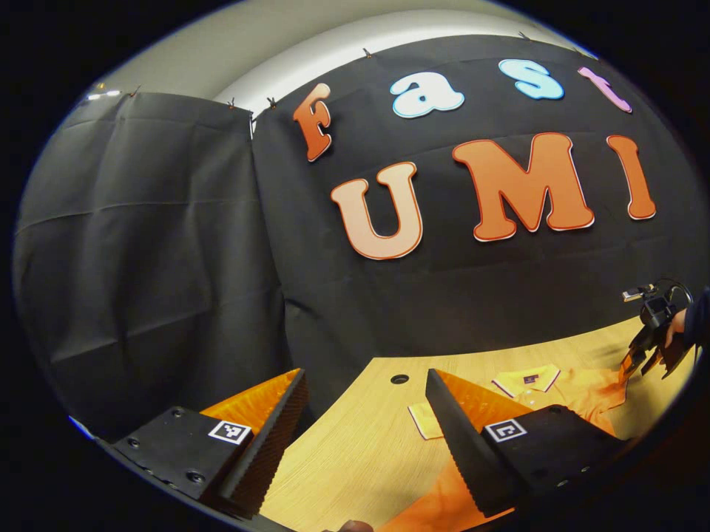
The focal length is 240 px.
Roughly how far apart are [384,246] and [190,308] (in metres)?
0.716

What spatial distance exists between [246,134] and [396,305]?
1.232 meters

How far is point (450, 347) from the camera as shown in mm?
706

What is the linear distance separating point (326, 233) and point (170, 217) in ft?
2.010

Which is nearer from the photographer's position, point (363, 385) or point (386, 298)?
point (363, 385)

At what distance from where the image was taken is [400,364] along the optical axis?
0.704 m

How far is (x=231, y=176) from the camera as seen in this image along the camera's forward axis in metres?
0.910

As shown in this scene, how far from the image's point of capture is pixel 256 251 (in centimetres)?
95.1

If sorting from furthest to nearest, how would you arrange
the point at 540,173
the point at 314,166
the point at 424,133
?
the point at 314,166 → the point at 424,133 → the point at 540,173

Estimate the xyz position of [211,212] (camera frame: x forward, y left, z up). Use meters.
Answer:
(0.814, 0.586, 0.249)

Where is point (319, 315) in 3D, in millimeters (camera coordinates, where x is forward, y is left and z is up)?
(905, 142, -223)

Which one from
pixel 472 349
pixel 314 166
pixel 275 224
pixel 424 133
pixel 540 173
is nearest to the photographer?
pixel 540 173

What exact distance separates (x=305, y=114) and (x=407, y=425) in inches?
48.07

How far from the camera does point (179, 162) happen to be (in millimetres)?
698

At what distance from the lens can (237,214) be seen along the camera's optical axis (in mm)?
916

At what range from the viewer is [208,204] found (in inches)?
31.76

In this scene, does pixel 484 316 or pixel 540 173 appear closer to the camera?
pixel 540 173

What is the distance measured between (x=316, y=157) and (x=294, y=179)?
13.2 centimetres

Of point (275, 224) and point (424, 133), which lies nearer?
point (424, 133)

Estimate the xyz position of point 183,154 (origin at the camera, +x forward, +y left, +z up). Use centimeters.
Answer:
(71.3, 74.6, 54.8)

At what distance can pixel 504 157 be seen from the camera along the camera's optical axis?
0.490m

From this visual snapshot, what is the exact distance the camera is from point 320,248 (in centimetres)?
84.5

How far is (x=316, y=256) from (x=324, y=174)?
33.7cm
